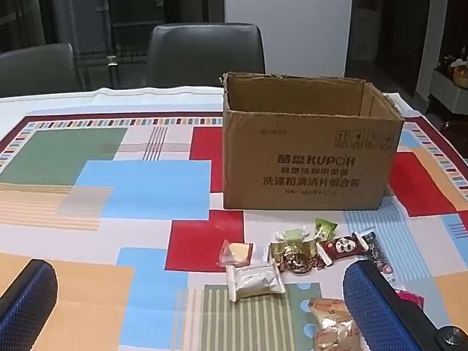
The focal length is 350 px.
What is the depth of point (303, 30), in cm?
144.7
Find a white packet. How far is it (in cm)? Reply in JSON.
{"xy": [255, 280], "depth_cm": 34.6}
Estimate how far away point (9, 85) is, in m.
0.94
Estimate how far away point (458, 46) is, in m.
2.00
